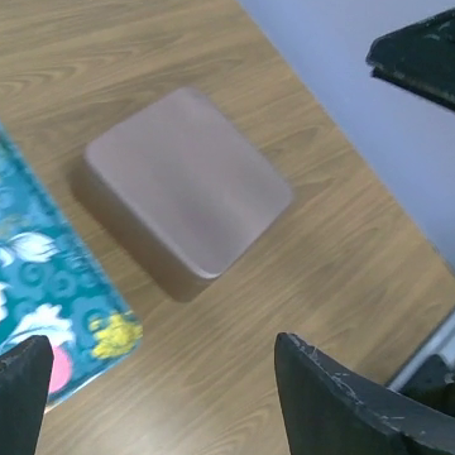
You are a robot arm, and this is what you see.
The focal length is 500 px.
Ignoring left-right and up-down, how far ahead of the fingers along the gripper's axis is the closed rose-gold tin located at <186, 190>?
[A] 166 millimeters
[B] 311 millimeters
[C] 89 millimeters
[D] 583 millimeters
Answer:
[B]
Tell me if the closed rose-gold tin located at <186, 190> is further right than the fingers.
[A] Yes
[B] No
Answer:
[A]
